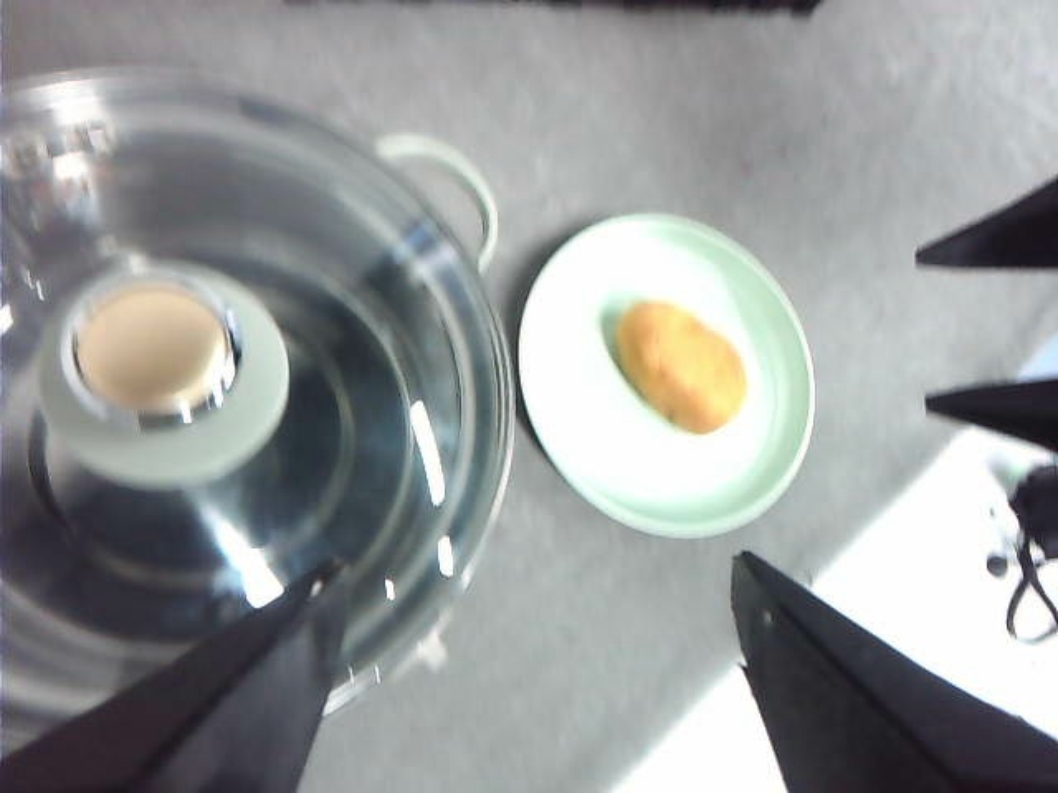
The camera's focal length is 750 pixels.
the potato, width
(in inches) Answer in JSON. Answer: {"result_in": 2.3}
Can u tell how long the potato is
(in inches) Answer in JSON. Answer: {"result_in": 3.5}
